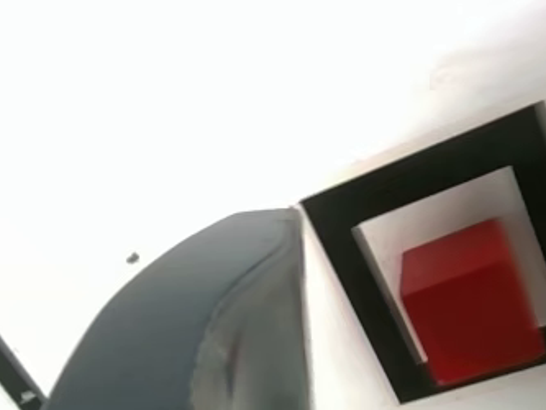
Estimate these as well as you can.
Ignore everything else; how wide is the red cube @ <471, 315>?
0.040m
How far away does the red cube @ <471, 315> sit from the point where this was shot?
0.224m
